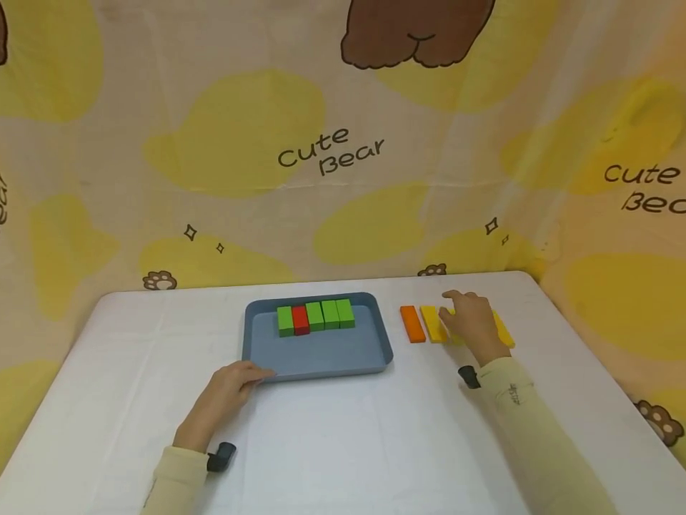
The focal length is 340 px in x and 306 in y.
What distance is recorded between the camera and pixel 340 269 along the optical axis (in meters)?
0.801

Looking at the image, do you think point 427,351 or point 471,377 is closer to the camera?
point 471,377

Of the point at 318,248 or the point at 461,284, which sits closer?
the point at 318,248

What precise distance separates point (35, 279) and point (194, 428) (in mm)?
386

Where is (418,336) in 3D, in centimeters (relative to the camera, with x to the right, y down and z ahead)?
(14.8, 17.4, 68.5)

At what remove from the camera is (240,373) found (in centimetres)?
50.8

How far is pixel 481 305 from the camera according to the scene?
60.9 centimetres

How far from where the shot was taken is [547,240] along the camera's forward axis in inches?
31.31

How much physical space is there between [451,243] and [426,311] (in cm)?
18.0

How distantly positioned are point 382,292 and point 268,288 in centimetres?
27.0

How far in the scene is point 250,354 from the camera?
639 millimetres

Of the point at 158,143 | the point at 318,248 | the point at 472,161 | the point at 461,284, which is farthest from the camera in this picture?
the point at 461,284

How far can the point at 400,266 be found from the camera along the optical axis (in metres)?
0.802

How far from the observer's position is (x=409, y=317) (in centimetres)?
72.2

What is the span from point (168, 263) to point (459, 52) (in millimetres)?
676

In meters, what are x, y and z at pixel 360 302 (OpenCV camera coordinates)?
(0.037, 0.105, 0.718)

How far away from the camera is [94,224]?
0.578 metres

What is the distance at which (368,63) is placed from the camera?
49.2 cm

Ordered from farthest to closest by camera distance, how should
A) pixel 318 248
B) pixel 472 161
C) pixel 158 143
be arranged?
pixel 318 248, pixel 472 161, pixel 158 143

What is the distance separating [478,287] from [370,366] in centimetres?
36.3

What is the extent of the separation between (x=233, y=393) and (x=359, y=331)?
0.281 meters

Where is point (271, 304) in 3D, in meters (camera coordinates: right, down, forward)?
(-0.152, 0.111, 0.704)

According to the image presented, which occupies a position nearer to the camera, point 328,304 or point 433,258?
point 328,304
